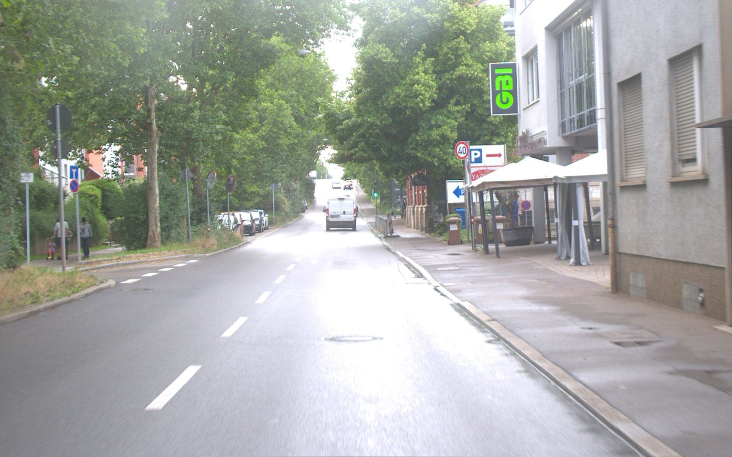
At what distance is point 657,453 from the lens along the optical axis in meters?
7.81

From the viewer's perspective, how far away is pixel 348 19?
5936cm

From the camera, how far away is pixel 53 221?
53.4 meters

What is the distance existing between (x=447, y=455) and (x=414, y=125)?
179 ft

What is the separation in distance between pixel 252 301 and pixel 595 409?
12069mm

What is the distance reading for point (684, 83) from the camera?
56.1 ft

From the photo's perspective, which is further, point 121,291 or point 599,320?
point 121,291

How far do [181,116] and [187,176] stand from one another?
98.9 inches

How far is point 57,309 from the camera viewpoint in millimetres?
20531

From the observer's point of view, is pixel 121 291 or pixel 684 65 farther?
pixel 121 291

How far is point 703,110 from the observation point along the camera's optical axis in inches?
646

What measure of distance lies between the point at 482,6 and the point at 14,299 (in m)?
47.8

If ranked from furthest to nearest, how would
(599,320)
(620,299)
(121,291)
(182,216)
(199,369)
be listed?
(182,216)
(121,291)
(620,299)
(599,320)
(199,369)

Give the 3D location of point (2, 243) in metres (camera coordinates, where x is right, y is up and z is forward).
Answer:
(-5.94, -0.33, 21.48)

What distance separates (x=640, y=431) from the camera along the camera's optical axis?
8.56 m

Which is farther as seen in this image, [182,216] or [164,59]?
[182,216]

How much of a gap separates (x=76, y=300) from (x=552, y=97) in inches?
859

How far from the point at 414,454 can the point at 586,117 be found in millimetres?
29021

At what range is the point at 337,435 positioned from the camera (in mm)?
8799

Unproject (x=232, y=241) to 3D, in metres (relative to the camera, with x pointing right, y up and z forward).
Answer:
(-5.34, -0.72, 53.13)

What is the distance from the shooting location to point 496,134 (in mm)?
61184

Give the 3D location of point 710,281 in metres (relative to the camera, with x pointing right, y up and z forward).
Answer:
(4.26, -0.70, 16.07)

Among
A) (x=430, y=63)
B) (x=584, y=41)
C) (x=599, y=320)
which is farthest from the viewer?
(x=430, y=63)
